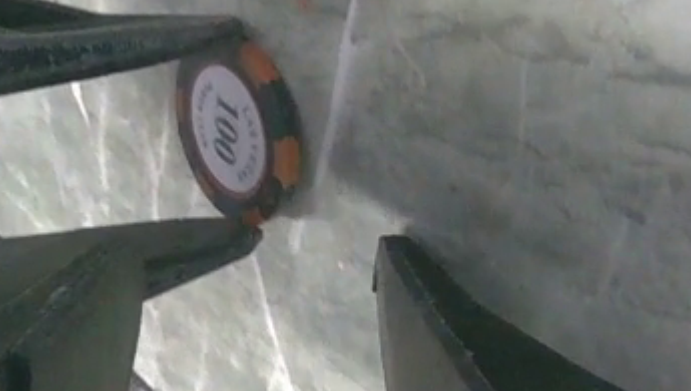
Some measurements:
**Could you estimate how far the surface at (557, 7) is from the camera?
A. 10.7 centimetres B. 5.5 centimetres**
A. 10.7 centimetres

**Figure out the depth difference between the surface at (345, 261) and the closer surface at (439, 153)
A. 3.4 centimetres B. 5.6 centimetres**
A. 3.4 centimetres

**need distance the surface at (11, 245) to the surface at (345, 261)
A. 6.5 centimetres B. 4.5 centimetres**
A. 6.5 centimetres

